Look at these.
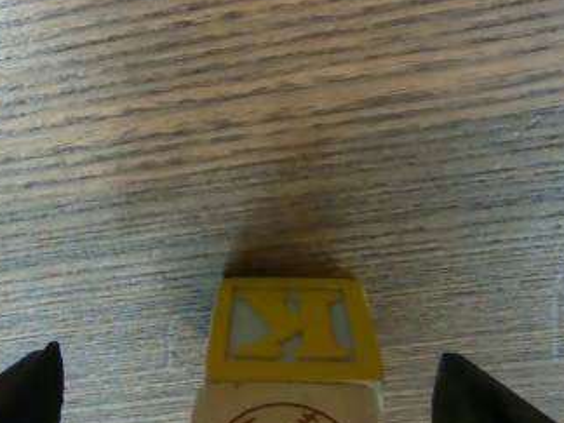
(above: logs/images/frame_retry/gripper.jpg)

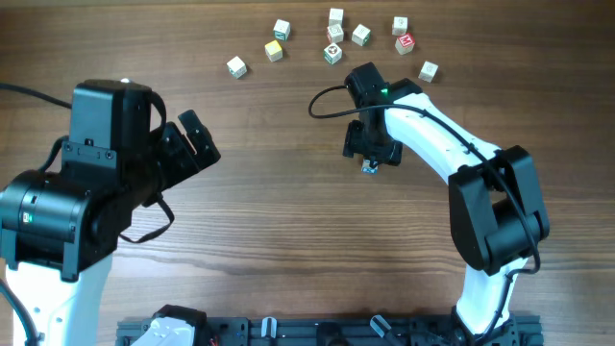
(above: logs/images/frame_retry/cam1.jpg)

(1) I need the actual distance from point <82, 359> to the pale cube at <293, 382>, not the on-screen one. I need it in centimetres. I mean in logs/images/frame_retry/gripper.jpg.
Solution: Approximately 6.2 cm.
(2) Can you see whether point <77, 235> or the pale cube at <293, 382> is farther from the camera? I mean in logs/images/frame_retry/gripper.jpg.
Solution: Probably point <77, 235>.
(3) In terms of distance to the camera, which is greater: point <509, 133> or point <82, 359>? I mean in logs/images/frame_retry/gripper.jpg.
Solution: My answer is point <82, 359>.
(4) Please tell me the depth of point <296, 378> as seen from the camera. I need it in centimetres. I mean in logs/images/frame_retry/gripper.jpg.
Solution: Estimated at 9.0 cm.
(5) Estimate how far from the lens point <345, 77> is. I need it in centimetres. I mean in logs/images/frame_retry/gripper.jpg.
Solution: It's roughly 10.2 cm from the lens.
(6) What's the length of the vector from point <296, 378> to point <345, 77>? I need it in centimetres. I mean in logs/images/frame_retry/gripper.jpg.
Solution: My estimate is 5.2 cm.
